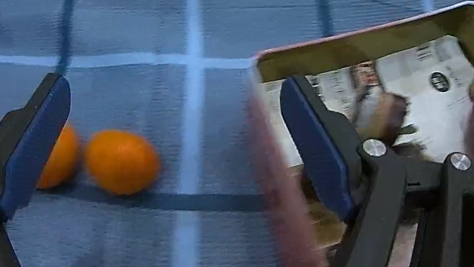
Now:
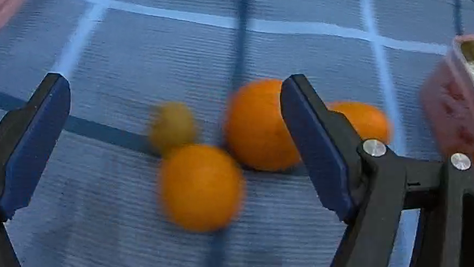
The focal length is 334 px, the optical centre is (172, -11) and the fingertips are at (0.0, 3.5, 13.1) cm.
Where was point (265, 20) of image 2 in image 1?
[83, 56]
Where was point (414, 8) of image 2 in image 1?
[256, 20]
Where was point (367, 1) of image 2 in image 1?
[192, 22]
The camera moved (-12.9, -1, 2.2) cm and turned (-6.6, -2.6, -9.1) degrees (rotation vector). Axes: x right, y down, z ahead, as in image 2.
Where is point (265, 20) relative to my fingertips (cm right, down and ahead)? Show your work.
Match in image 1: (83, 56)
Lens distortion: small
Corrected for the turn = (83, 56) rotated by (6.6, 2.6, 9.1) degrees = (94, 3)
Disparity in x = 94 − 265 = -171 px
Pixels from centre = 94 − 172 = -78 px
Depth = (focal length × move right − pixels from centre × move ahead) ÷ disparity = (334 × (-12.9) − (-78) × 2.2) ÷ (-171) = (-4308.6 − (-171.6)) ÷ (-171) = -4137 ÷ (-171) = 24.2 cm
Right of the camera ≈ 6.9 cm
Down from the camera ≈ 2.3 cm
From the fingertips = (right, down, depth) − fingertips = (6.9, 2.3, 24.2) − (0.0, 3.5, 13.1) = (6.9, -1.2, 11.1) cm
Between the fingers? no
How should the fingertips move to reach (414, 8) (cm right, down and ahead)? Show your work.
Match in image 1: (256, 20)
Lens distortion: too large to triangulate
Estimated depth ≈ 22.6 cm
Right of the camera ≈ 20.4 cm
Down from the camera ≈ 1.6 cm
From the fingertips = (right, down, depth) − fingertips = (20.4, 1.6, 22.6) − (0.0, 3.5, 13.1) = (20.4, -1.9, 9.5) cm
Between the fingers? no
